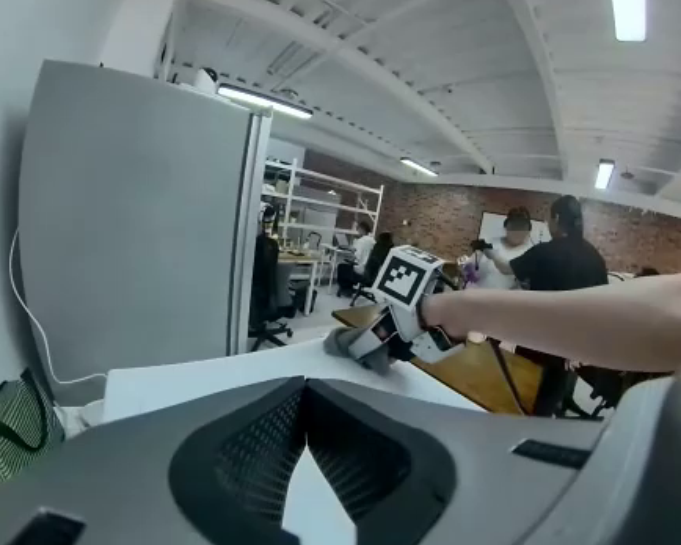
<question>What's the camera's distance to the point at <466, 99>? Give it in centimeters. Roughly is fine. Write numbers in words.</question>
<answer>Two hundred fifteen centimetres.</answer>
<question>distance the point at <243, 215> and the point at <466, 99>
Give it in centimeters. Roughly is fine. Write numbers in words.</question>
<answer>Two hundred ninety-one centimetres.</answer>
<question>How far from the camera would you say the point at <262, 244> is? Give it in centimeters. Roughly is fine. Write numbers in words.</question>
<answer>One hundred sixty-seven centimetres.</answer>
